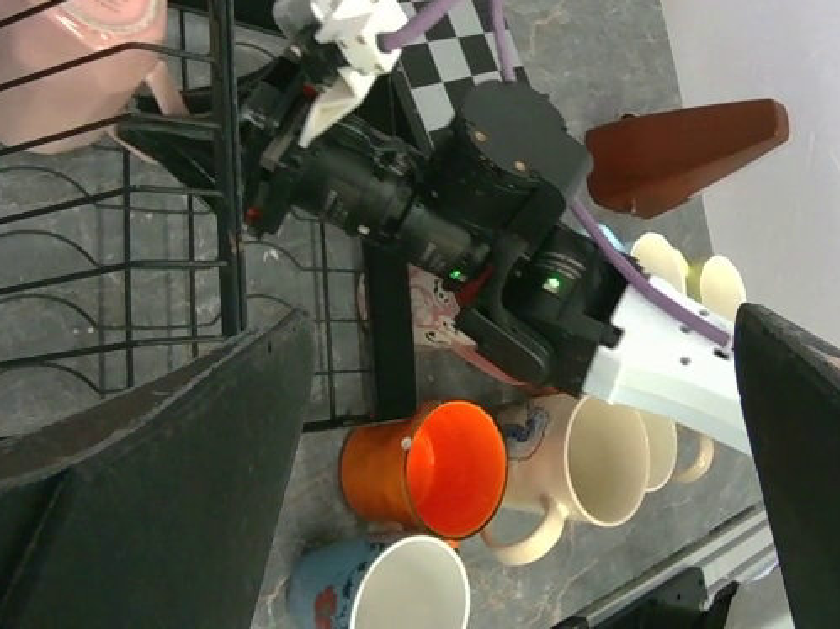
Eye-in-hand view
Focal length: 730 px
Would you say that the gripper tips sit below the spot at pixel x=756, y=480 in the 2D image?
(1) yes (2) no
(2)
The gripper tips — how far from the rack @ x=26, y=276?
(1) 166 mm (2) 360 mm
(2)
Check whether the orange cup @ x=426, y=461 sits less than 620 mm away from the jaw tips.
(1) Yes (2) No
(1)
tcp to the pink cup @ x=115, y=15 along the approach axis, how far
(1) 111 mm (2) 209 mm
(2)
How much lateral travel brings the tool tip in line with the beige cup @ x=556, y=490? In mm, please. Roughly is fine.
Right by 20 mm.
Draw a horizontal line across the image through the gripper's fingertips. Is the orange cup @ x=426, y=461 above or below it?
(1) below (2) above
(1)
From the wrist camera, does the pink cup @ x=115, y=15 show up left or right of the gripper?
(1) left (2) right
(1)
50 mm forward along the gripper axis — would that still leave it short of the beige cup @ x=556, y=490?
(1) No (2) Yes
(2)
